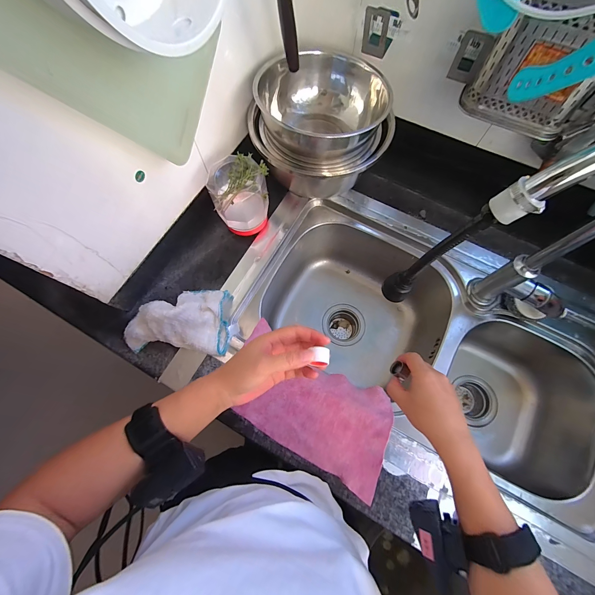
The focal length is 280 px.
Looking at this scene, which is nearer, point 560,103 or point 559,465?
point 560,103

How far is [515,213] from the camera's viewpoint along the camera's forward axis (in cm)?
24.8

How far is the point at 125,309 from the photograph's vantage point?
0.536 metres

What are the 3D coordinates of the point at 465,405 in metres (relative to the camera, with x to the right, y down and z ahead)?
(0.432, 0.278, 0.730)

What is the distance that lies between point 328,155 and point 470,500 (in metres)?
0.551

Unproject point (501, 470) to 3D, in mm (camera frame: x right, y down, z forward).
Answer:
(430, 366, 598)

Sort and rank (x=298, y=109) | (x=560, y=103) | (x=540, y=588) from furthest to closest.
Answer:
(x=298, y=109) > (x=560, y=103) > (x=540, y=588)

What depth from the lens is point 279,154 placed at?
54.6cm

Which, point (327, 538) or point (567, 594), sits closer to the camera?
point (327, 538)

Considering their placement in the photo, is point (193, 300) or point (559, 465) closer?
point (193, 300)

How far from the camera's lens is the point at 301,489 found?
1.375 feet

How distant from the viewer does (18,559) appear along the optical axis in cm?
19.6

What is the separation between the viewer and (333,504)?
42.9 centimetres

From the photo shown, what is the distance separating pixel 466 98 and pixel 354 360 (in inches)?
22.22

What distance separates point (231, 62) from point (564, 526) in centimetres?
92.4

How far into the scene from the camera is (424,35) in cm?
49.2

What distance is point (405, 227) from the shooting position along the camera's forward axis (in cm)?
61.3

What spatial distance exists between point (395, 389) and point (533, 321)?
1.210 feet

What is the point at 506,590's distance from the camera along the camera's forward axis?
0.249 m

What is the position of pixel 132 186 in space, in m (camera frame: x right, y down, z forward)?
(-0.248, -0.167, 0.426)

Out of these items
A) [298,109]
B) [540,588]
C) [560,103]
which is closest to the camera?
[540,588]

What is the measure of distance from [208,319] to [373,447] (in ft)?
1.160

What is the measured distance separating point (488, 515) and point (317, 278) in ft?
1.852
